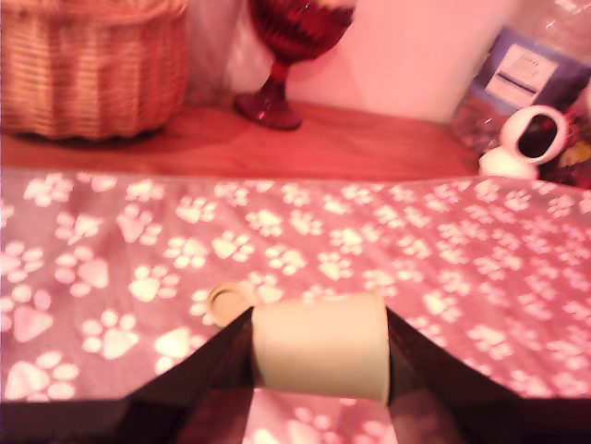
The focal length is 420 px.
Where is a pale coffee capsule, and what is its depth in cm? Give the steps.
Pixel: (321, 347)
Endpoints: (319, 300), (321, 395)
Apparent size = sqrt((321 - 319)**2 + (395 - 300)**2) = 95 px
Real size ~ 2.6 cm
Distance from the camera = focal length * real size / apparent size = 420 * 2.6 / 95 = 11.5 cm
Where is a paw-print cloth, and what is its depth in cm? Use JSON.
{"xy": [138, 232], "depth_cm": 30.9}
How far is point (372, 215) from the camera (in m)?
0.432
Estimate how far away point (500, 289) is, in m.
0.405
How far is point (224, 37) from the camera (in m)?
0.509
